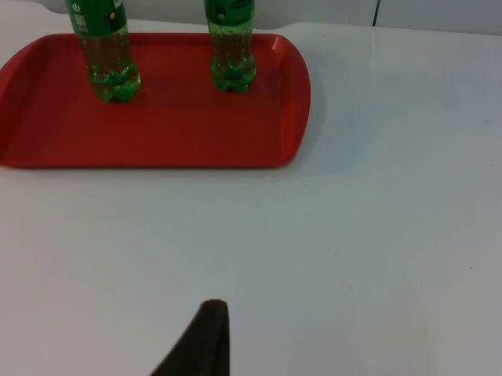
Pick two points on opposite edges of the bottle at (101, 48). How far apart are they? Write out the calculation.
Real span ≈ 5.2 cm
Opposite edges: (84, 53), (128, 42)
Span in pixels = √((128 - 84)² + (53 - 42)²) = 45 px
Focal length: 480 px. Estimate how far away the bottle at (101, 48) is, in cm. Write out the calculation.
Distance from the camera = focal length × real span / span in pixels = 480 × 5.2 / 45 = 55.5 cm
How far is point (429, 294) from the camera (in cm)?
42.9
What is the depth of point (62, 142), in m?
0.559
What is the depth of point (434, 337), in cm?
40.3
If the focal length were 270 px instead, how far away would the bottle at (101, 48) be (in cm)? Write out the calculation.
Distance from the camera = focal length × real span / span in pixels = 270 × 5.2 / 45 = 31.2 cm
